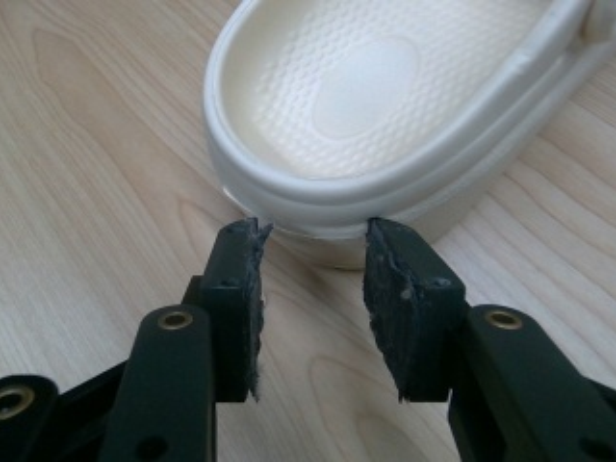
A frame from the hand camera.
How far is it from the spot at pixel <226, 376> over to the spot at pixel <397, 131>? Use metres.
0.097 m.
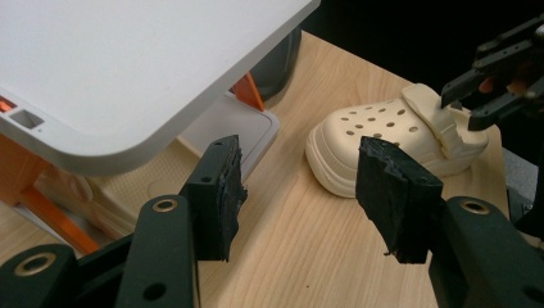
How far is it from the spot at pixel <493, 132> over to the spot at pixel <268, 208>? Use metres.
0.431 m.
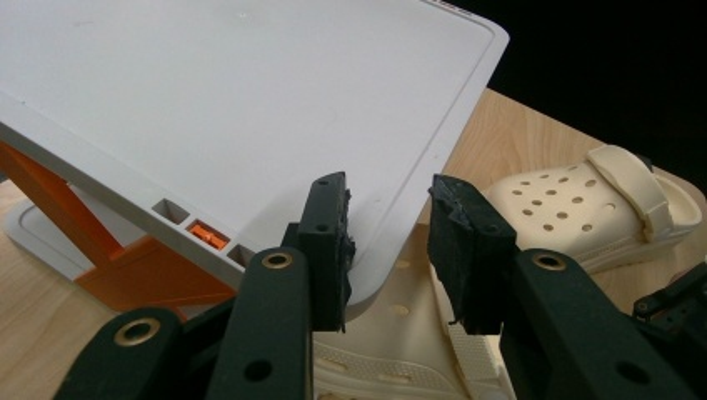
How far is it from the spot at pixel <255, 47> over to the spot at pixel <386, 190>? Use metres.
0.106 m.
